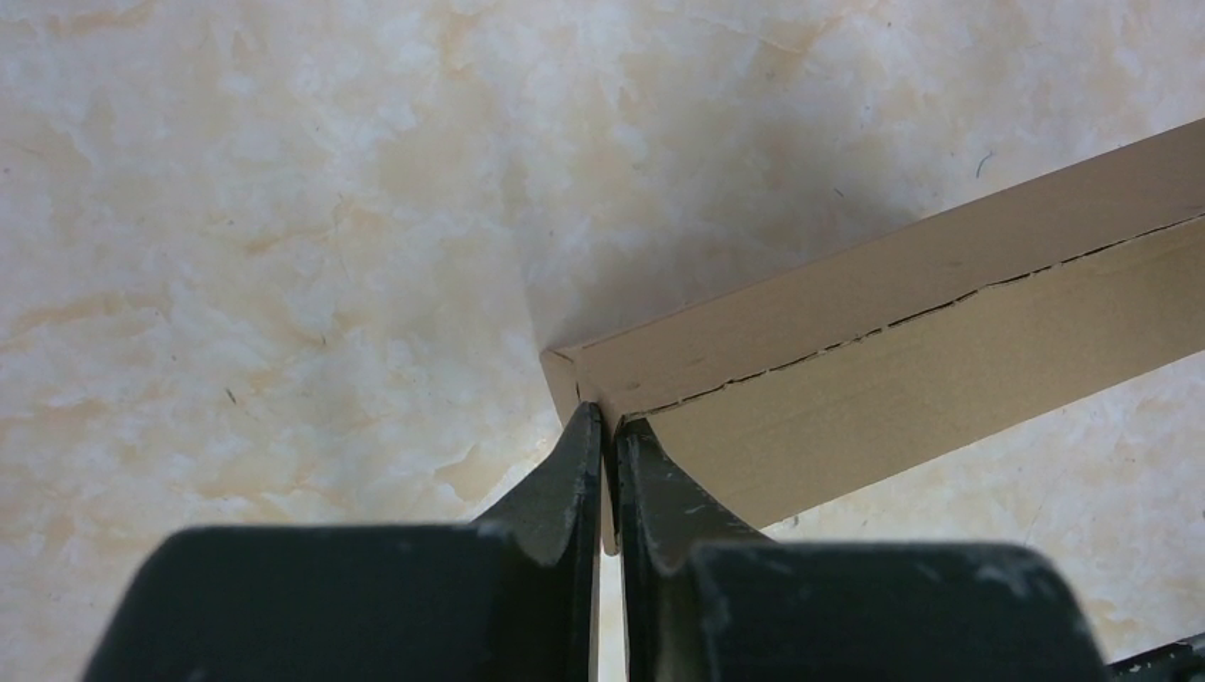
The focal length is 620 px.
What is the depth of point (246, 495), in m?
0.330
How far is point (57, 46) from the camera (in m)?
0.306
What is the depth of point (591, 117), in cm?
35.3
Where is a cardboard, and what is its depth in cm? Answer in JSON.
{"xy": [813, 382], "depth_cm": 17.9}
